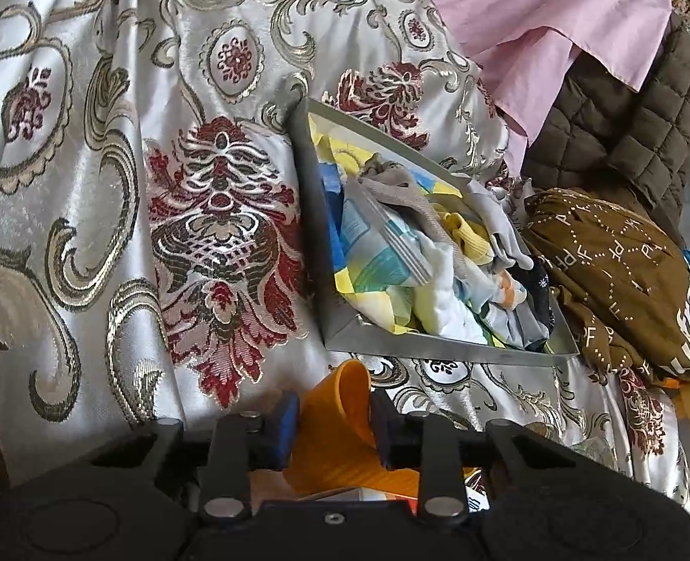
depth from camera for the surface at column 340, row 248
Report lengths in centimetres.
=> 22.0 cm
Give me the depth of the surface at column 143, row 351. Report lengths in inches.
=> 4.1 in
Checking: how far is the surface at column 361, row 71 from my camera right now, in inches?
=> 15.0 in
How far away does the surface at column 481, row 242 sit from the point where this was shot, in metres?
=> 0.275 m
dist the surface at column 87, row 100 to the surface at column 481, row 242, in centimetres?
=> 27.1 cm
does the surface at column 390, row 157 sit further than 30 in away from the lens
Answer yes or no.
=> no
